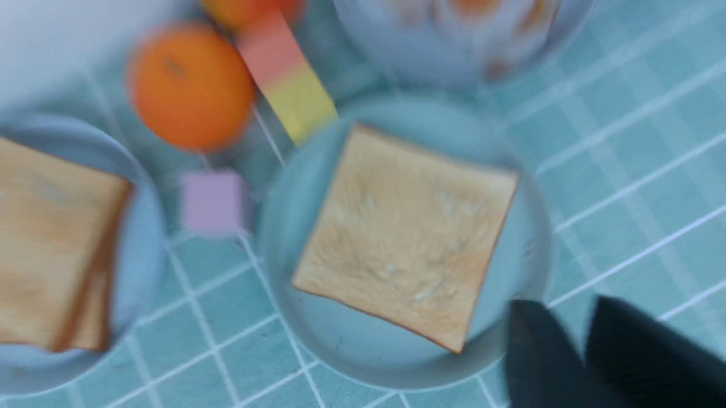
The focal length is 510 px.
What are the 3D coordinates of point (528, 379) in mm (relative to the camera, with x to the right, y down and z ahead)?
(27, 29, 87)

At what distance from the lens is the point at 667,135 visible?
367 millimetres

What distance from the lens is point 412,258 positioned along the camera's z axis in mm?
335

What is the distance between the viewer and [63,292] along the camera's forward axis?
1.093 ft

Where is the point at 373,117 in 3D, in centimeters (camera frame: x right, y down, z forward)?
(0.5, -6.5, 36.0)

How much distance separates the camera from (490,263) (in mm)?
347

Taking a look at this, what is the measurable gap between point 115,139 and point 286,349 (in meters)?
0.202

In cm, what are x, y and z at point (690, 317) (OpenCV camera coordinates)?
(21.3, 7.0, 33.9)

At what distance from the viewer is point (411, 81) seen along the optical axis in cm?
37.9

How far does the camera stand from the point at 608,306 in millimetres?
110

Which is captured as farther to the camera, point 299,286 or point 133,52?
point 133,52

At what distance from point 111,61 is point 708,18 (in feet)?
1.480

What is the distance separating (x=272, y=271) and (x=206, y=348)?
0.070 m

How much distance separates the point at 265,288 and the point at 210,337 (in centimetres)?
4.8

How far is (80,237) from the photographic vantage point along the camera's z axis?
344 millimetres

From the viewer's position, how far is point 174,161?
377 mm

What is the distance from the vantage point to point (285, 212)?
35.2 cm

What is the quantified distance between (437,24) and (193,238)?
9.39 inches

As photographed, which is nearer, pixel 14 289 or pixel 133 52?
pixel 14 289

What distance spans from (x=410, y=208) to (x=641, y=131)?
17.9 centimetres
